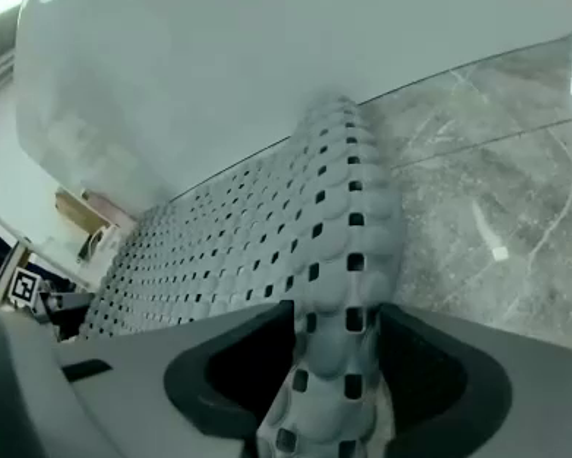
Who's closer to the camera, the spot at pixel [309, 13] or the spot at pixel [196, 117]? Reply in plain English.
I'd say the spot at pixel [309, 13].
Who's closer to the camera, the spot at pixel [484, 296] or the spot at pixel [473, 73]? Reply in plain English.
I'd say the spot at pixel [484, 296].
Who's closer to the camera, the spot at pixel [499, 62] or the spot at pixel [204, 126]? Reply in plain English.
I'd say the spot at pixel [499, 62].
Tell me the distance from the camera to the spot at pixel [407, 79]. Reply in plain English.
Around 19.5 cm.
